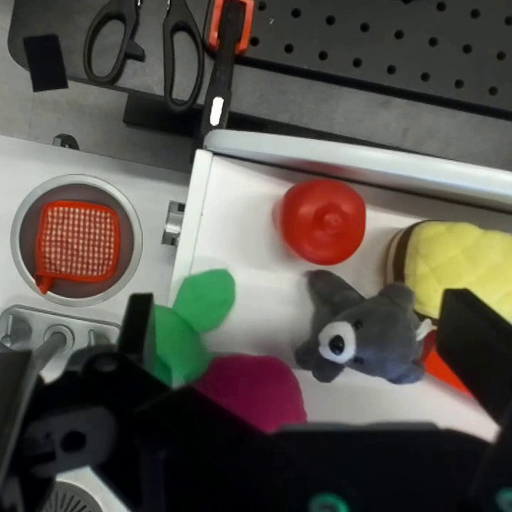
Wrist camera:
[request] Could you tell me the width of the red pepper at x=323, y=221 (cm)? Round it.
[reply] 4 centimetres
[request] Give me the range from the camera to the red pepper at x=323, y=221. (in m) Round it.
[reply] 0.23 metres
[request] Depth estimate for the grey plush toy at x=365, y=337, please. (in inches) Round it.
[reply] 9 inches
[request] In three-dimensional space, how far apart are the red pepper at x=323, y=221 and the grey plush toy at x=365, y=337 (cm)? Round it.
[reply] 5 centimetres
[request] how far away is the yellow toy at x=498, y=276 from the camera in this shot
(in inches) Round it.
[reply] 9 inches
